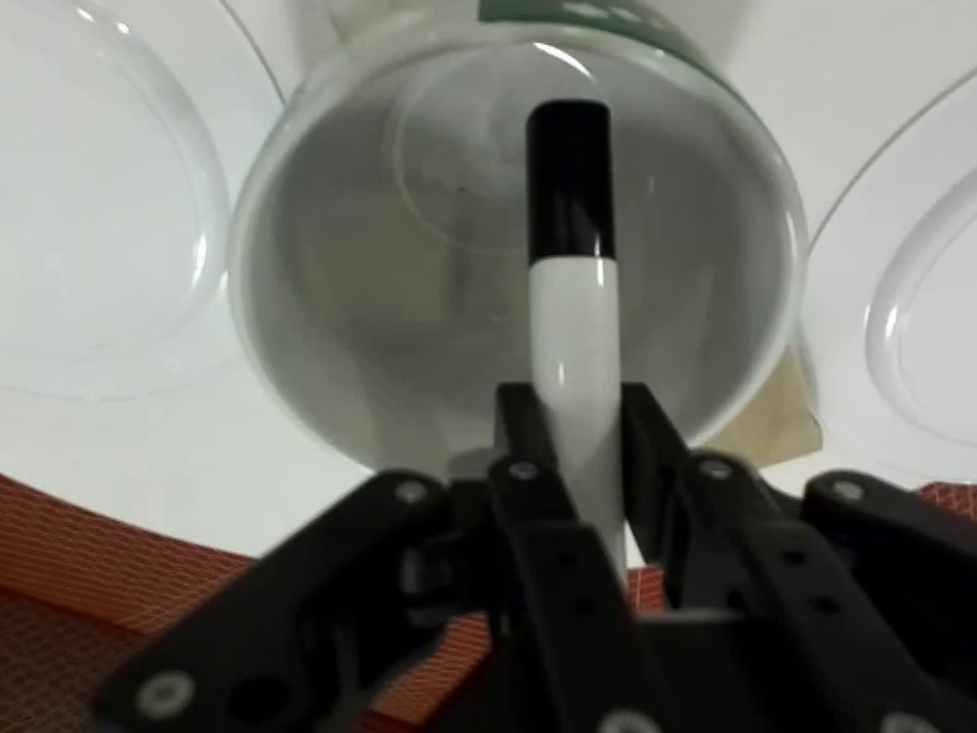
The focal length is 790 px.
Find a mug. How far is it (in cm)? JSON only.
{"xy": [386, 292], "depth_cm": 20.8}
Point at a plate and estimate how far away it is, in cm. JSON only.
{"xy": [958, 275], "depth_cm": 25.3}
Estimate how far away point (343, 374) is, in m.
0.187
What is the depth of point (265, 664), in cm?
8.7
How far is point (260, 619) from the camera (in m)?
0.093
